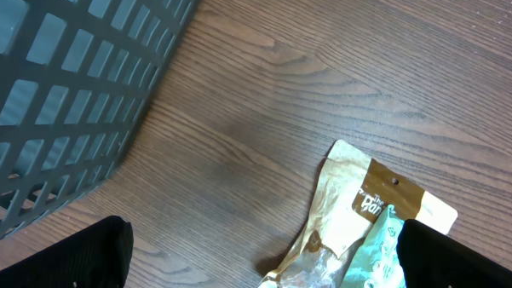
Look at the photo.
Am I, at my fingertips, closer than 11 cm to the snack bag @ (359, 187)? Yes or no?

No.

